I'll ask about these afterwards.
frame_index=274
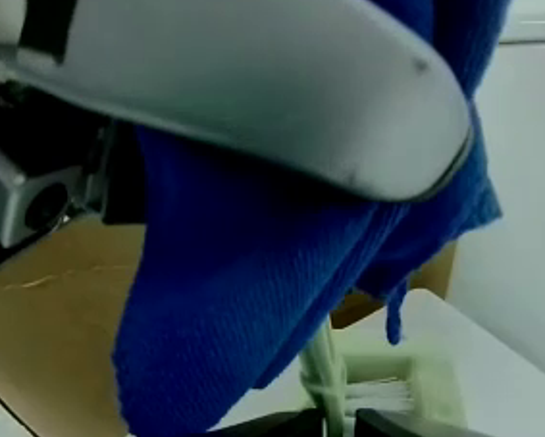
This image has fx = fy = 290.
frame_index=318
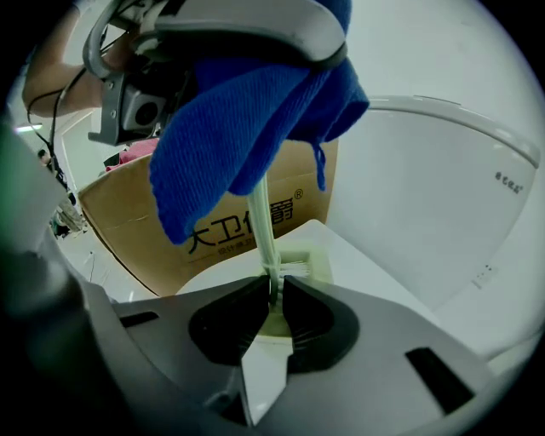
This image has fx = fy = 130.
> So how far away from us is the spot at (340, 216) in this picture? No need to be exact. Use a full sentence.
The range from the camera to the spot at (340, 216) is 308 mm.
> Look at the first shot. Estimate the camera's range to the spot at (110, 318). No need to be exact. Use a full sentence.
The camera's distance to the spot at (110, 318) comes out to 319 mm.
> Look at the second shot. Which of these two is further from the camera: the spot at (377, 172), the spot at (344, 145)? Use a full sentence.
Of the spot at (377, 172) and the spot at (344, 145), the one farther from the camera is the spot at (344, 145).
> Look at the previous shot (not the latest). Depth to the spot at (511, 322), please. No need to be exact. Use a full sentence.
The z-distance from the camera to the spot at (511, 322) is 224 mm.
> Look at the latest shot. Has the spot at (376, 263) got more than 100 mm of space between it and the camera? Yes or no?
yes
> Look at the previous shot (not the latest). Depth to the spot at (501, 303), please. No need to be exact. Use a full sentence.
By my estimate, the spot at (501, 303) is 236 mm from the camera.
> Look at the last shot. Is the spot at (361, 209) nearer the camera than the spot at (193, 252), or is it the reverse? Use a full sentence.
The spot at (361, 209) and the spot at (193, 252) differ in depth, and the closer of them is the spot at (361, 209).
